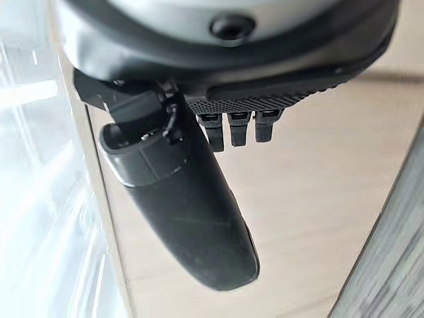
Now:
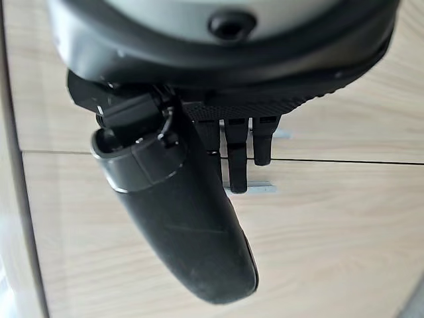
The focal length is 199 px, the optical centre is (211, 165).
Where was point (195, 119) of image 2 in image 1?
on the gripper
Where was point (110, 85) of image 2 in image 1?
on the gripper
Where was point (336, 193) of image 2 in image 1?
hidden
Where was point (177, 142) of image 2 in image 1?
on the gripper
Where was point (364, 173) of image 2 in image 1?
hidden
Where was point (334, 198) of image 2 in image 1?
hidden
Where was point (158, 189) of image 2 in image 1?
on the gripper
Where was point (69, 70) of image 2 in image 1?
on the gripper
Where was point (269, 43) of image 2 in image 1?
on the gripper
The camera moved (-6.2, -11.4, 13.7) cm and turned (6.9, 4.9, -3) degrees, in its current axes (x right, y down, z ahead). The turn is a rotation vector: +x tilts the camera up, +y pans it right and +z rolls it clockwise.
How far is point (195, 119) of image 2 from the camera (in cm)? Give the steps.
Same point in image 1: it moves with the camera, so can't triangulate
Estimated depth ≈ 9.4 cm
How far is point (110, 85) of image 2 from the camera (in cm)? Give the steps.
Same point in image 1: it moves with the camera, so can't triangulate
Estimated depth ≈ 5.4 cm
